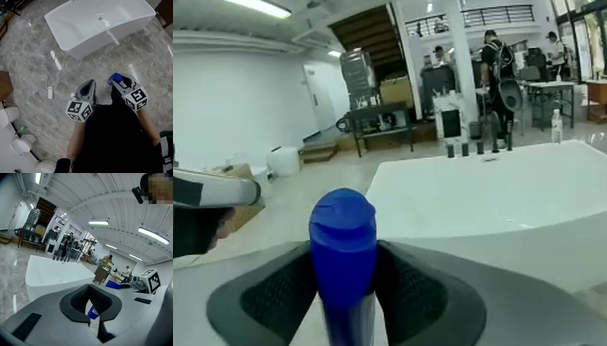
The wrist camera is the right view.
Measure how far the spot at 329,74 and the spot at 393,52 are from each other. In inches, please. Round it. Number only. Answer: 91
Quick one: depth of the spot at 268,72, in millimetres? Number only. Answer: 2975
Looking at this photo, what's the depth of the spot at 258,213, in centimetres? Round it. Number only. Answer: 199
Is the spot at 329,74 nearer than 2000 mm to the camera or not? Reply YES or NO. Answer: NO
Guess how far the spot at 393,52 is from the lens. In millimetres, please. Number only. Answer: 4038
